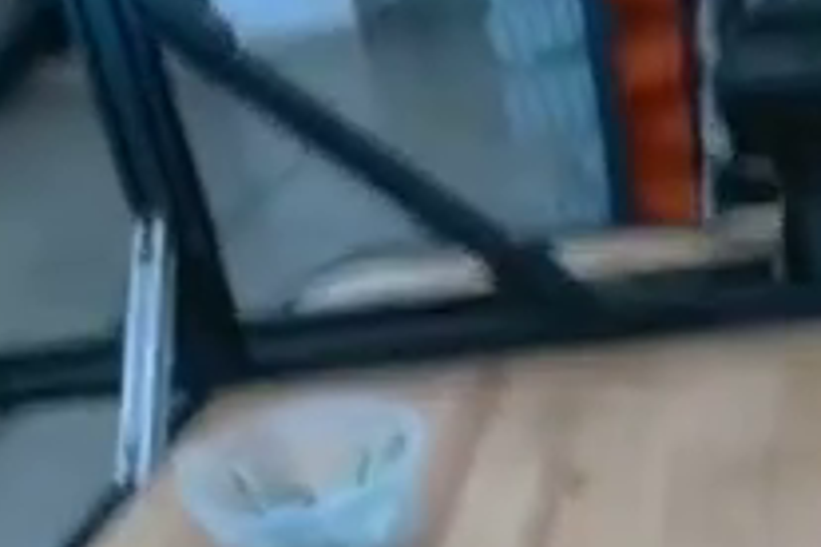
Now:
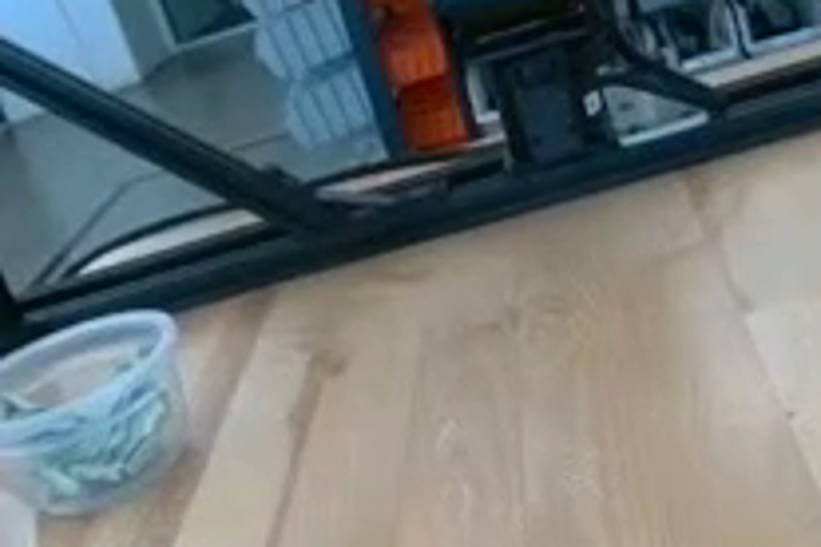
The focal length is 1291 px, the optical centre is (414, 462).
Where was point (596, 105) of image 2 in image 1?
out of view
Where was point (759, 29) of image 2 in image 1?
out of view
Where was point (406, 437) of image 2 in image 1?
out of view
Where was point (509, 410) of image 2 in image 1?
out of view
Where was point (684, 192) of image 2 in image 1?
out of view
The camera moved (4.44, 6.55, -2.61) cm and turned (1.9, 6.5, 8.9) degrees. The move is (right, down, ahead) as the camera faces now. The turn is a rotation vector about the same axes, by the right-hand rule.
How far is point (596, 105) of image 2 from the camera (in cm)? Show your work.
In image 1: out of view, so can't triangulate
Depth ≈ 71.0 cm
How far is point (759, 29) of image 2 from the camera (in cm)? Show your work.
In image 1: out of view, so can't triangulate
Depth ≈ 223.0 cm
